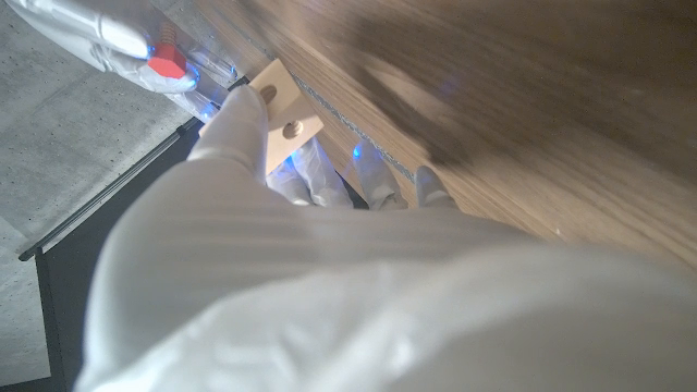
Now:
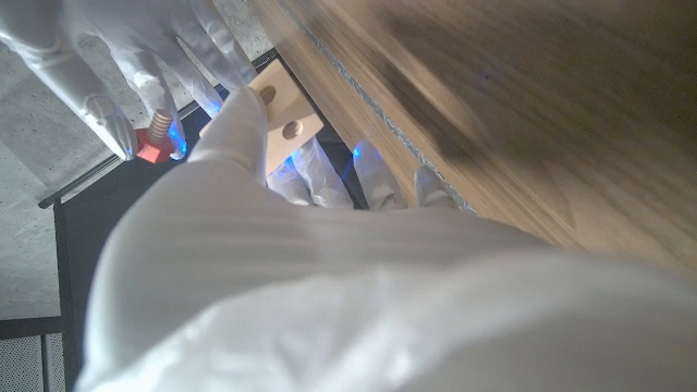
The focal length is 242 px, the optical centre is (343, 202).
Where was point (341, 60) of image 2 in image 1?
[299, 75]
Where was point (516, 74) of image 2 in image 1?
[408, 58]
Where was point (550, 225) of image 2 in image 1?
[465, 173]
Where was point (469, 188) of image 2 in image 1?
[412, 161]
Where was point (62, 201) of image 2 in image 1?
[44, 251]
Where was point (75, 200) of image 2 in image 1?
[58, 248]
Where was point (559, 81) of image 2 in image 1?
[430, 57]
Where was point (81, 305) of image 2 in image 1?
[70, 351]
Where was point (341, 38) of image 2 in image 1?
[295, 56]
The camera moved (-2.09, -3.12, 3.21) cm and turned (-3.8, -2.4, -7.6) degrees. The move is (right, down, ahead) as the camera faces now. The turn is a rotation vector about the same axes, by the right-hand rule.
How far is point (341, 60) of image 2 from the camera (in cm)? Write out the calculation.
In image 1: (299, 75)
Lens distortion: small, but non-square pixels can throw off triangulation
Depth by eye ≈ 29.0 cm
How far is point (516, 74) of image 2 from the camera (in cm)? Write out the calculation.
In image 1: (408, 58)
Lens distortion: small, but non-square pixels can throw off triangulation
Depth by eye ≈ 10.8 cm
